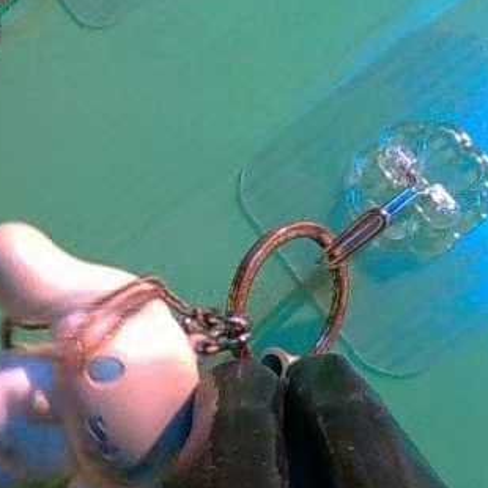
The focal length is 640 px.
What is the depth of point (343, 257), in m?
0.12
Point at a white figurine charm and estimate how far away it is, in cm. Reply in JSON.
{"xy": [104, 414], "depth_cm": 9.0}
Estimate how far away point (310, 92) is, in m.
0.13
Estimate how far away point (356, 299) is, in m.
0.12
